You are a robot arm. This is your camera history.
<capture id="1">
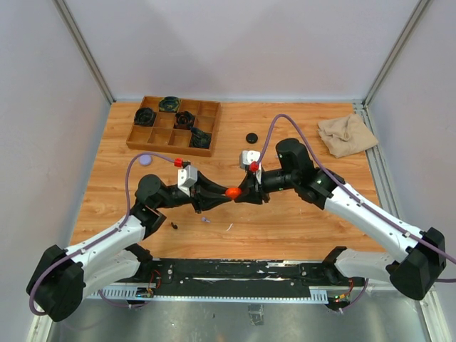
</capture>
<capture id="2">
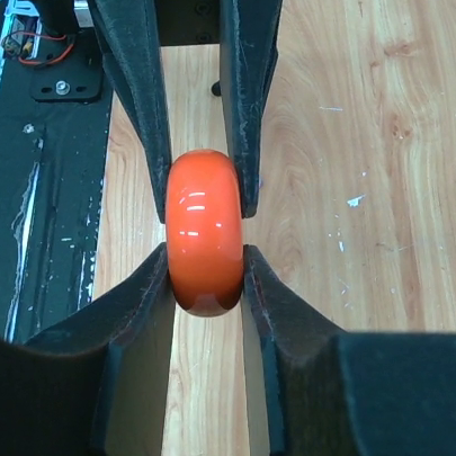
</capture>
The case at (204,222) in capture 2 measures 20 mm across.
